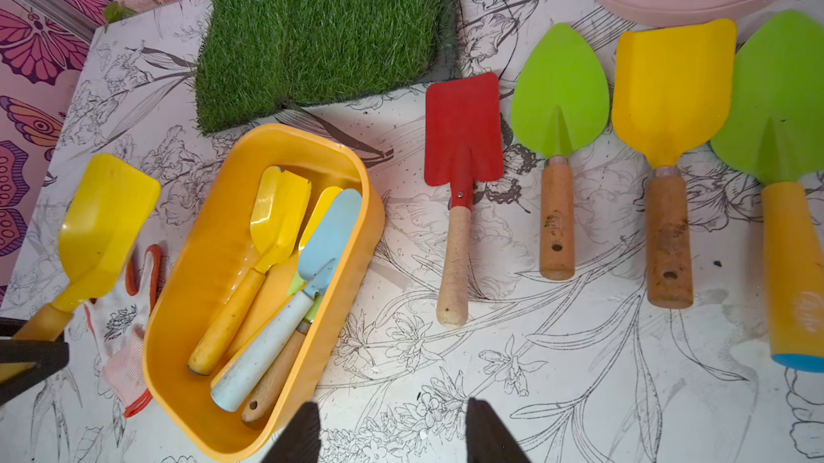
[INFO] the red shovel @ 462,130 offset from the jaw tips along pointing direction: 233 millimeters
[INFO] end-effector offset to the green shovel @ 560,90: 133 millimeters to the right, then 67 millimeters up, then 225 millimeters forward
[INFO] sideways offset of the blue shovel @ 330,231 from fingertips: 59 millimeters to the left
[INFO] lateral move to align with the storage box @ 217,231: 171 millimeters to the left
[INFO] tool-frame move to the yellow shovel @ 671,95: 196 millimeters to the right, then 66 millimeters up, then 188 millimeters forward
[INFO] fingertip-to-blade @ 103,225 displacement: 179 millimeters to the left, then 2 millimeters up, then 118 millimeters forward
[INFO] gripper-frame up/down to the red shovel @ 462,130: 36 millimeters up
[INFO] remaining stroke from the jaw tips to the storage box @ 217,231: 219 millimeters
